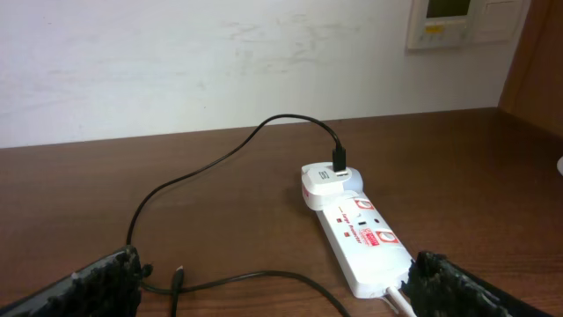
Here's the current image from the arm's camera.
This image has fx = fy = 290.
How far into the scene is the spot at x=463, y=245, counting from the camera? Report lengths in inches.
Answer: Close to 12.2 in.
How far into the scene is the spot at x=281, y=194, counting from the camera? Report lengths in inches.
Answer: Close to 16.2 in.
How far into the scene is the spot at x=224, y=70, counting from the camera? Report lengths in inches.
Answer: Close to 22.2 in.
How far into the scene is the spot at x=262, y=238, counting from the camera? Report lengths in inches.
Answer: Close to 13.3 in.
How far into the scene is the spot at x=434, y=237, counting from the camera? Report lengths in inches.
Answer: Close to 12.7 in.
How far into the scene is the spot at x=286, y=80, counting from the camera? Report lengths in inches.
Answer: Close to 23.0 in.
